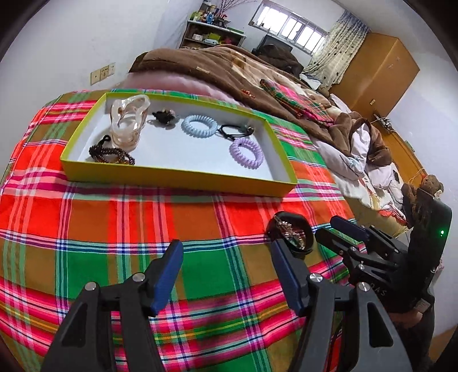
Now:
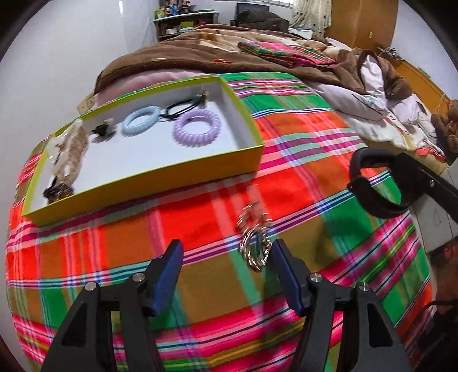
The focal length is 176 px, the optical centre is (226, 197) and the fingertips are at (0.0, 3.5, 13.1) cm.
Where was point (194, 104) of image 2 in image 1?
[243, 133]
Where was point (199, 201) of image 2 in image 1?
[251, 207]
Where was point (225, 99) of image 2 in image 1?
[263, 137]
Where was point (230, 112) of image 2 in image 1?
[267, 149]
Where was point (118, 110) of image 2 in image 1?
[177, 106]
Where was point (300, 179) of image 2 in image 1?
[305, 209]
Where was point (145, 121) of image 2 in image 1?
[206, 130]
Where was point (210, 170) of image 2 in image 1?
[258, 188]
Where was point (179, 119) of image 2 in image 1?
[236, 141]
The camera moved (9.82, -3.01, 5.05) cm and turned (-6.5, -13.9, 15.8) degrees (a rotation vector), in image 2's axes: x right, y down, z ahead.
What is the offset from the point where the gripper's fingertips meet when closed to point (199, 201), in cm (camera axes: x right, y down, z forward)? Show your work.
Match in image 1: (251, 207)
Lens distortion: small
Without the rotation = (251, 207) rotated by (6.5, 13.9, -15.8) degrees = (296, 173)
Shift in x = 296 - 199 = 97 px
Pixels from centre = 296 - 226 = 70 px
Depth = (focal length * move right - pixels from centre * move ahead) / shift = (176 * 9.82 - 70 * 5.05) / 97 = (1728.32 - 353.5) / 97 = 1374.82 / 97 = 14.2 cm
Right of the camera = (x - centre x) * depth / focal length = (199 - 226) * 14.2 / 176 = -2.2 cm
Down from the camera = (y - centre y) * depth / focal length = (201 - 197) * 14.2 / 176 = 0.3 cm
From the fingertips = (right, down, depth) - fingertips = (-2.2, 0.3, 14.2) - (0.0, 3.5, 13.1) = (-2.2, -3.2, 1.1) cm
Between the fingers? no
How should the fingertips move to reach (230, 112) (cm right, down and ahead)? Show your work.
Match in image 1: (267, 149)
Lens distortion: small
Without the rotation = (267, 149) rotated by (6.5, 13.9, -15.8) degrees = (298, 105)
Shift in x = 298 - 230 = 68 px
Pixels from centre = 298 - 226 = 72 px
Depth = (focal length * move right - pixels from centre * move ahead) / shift = (176 * 9.82 - 72 * 5.05) / 68 = (1728.32 - 363.6) / 68 = 1364.72 / 68 = 20.1 cm
Right of the camera: about 0.5 cm
Down from the camera: about -10.5 cm
From the fingertips = (right, down, depth) - fingertips = (0.5, -10.5, 20.1) - (0.0, 3.5, 13.1) = (0.5, -14.0, 7.0) cm
Between the fingers? no
